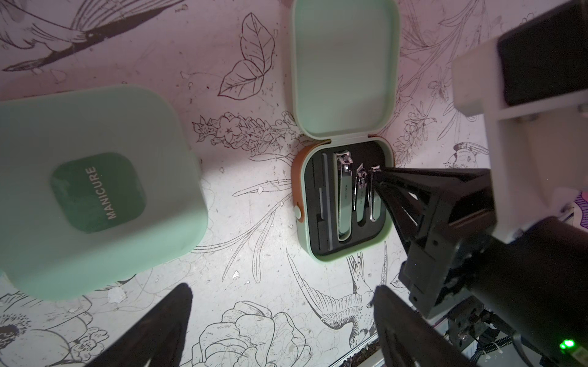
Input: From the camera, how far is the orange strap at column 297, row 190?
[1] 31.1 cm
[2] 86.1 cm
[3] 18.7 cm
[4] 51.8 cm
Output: [3]
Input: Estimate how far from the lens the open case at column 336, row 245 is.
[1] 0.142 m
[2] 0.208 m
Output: [2]
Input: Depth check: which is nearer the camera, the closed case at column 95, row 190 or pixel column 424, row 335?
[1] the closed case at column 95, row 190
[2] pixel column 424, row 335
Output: [2]
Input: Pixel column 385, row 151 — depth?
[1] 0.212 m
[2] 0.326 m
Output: [1]
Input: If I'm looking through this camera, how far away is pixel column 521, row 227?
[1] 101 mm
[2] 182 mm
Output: [1]
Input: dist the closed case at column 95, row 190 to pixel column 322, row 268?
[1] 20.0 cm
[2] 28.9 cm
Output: [1]
